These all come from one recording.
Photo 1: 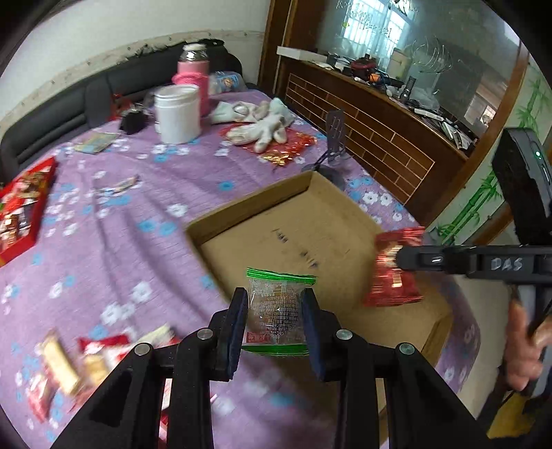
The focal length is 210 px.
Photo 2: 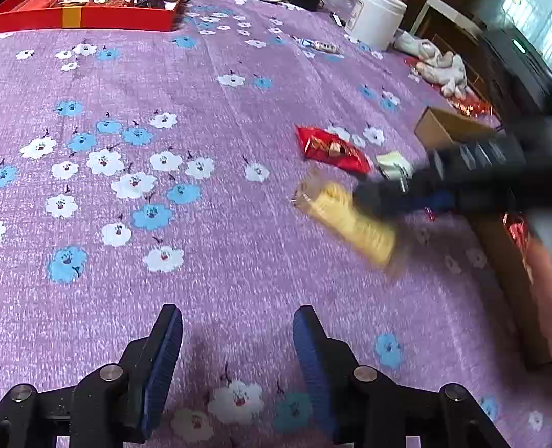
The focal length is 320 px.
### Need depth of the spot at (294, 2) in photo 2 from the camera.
Approximately 509mm.

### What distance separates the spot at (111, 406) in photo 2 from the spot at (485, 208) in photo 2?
They're about 236mm apart.

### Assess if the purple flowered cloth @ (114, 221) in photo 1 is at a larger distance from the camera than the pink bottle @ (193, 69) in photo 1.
no

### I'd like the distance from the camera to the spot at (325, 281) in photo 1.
Somewhere near 241mm.

